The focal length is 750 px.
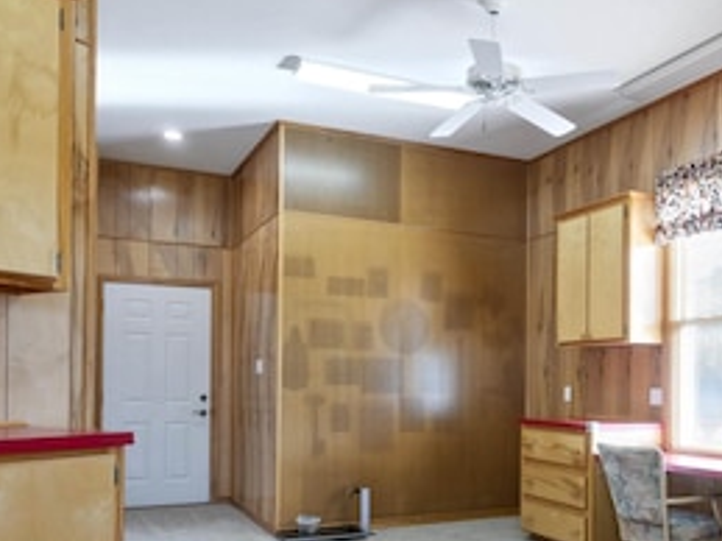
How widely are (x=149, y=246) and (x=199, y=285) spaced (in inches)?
21.0

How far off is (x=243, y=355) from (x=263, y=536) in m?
1.89

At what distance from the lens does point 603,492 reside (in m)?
4.39

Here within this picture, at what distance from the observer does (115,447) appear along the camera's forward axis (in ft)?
7.43

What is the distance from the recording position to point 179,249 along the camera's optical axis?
7.30m

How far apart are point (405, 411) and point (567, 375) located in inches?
52.2

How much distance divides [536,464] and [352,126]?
2.90 m

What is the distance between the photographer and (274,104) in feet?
18.6

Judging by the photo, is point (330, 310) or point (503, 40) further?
point (330, 310)

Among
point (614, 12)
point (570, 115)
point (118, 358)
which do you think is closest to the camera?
point (614, 12)

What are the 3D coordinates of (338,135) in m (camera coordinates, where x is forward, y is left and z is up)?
(6.11, 0.12, 1.00)

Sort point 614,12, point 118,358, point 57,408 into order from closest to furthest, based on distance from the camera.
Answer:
point 57,408
point 614,12
point 118,358

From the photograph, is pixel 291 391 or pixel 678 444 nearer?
pixel 678 444

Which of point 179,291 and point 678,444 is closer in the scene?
point 678,444

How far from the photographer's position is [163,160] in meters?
7.23

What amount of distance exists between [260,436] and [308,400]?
67 centimetres

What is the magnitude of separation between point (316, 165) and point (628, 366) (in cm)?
279

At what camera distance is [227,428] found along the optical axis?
23.6 feet

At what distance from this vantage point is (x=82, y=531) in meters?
2.15

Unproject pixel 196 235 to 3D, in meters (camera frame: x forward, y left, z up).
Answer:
(7.37, 1.45, 0.26)

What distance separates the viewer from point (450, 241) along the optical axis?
625 centimetres

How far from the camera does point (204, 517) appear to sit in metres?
6.27

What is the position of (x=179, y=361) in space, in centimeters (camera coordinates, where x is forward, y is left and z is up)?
(713, 159, -87)
